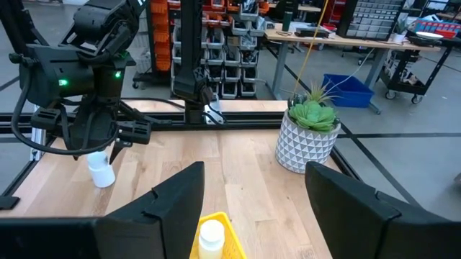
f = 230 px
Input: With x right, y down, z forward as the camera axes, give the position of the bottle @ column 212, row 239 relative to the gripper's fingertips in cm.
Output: (-3.8, 13.4, 21.8)
